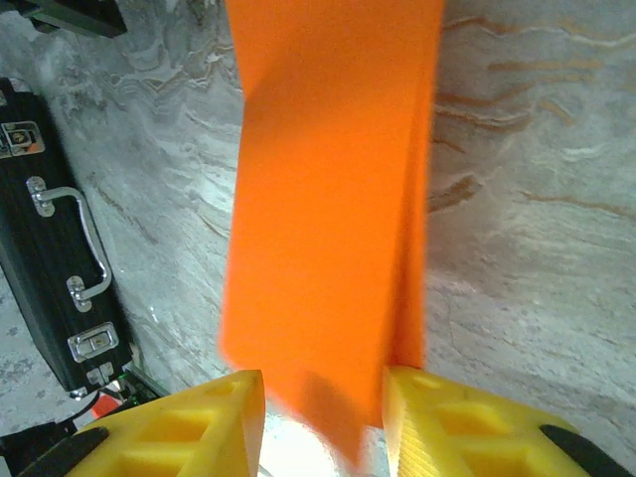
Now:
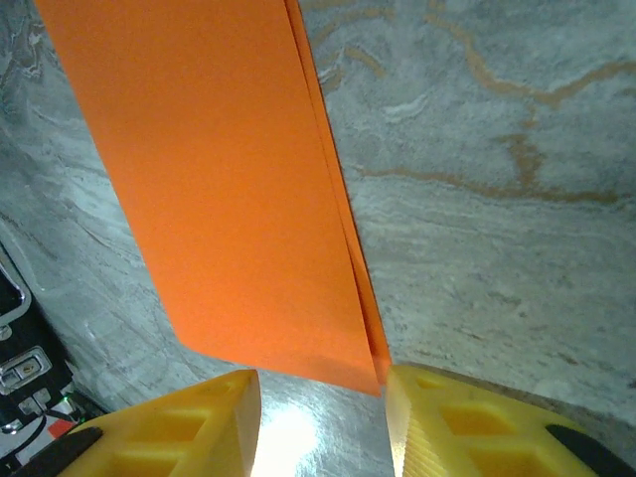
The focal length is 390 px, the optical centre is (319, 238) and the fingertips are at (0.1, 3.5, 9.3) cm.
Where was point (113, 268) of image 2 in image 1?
[223, 257]
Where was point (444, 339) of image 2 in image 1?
[577, 341]
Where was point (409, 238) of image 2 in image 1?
[562, 253]
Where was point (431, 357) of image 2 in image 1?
[559, 357]
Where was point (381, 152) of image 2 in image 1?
[552, 182]
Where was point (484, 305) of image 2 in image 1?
[625, 315]
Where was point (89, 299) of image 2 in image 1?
[182, 283]
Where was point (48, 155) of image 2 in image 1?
[186, 152]
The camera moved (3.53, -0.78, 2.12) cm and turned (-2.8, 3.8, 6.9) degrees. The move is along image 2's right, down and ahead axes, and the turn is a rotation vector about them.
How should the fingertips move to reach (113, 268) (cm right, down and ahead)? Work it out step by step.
In image 1: (223, 257)
Lens distortion: small
Corrected for the turn = (223, 257) rotated by (2.8, -3.8, -6.9) degrees = (197, 251)
Parallax in x = 197 - 113 = 84 px
Pixels from centre = 197 - 319 = -122 px
Depth = (focal length · move right - pixels from centre · move ahead) / parallax = (390 · 3.53 - (-122) · 2.12) / 84 = (1376.7 - (-258.64)) / 84 = 1635.34 / 84 = 19.5 cm
Right of the camera = (x - centre x) · depth / focal length = (113 - 319) · 19.5 / 390 = -10.3 cm
Down from the camera = (y - centre y) · depth / focal length = (268 - 238) · 19.5 / 390 = 1.5 cm
Offset = (right, down, depth) - fingertips = (-10.3, 1.5, 19.5) - (0.1, 3.5, 9.3) = (-10.4, -2.0, 10.2) cm
Between the fingers? no
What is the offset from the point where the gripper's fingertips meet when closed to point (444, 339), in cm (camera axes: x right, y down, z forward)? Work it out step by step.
In image 1: (577, 341)
Lens distortion: small
Corrected for the turn = (577, 341) rotated by (2.8, -3.8, -6.9) degrees = (548, 289)
Parallax in x = 548 - 444 = 104 px
Pixels from centre = 548 - 319 = 229 px
Depth = (focal length · move right - pixels from centre · move ahead) / parallax = (390 · 3.53 - 229 · 2.12) / 104 = (1376.7 - 485.48) / 104 = 891.22 / 104 = 8.6 cm
Right of the camera = (x - centre x) · depth / focal length = (444 - 319) · 8.6 / 390 = 2.8 cm
Down from the camera = (y - centre y) · depth / focal length = (339 - 238) · 8.6 / 390 = 2.2 cm
Offset = (right, down, depth) - fingertips = (2.8, 2.2, 8.6) - (0.1, 3.5, 9.3) = (2.7, -1.3, -0.7) cm
Between the fingers? maybe
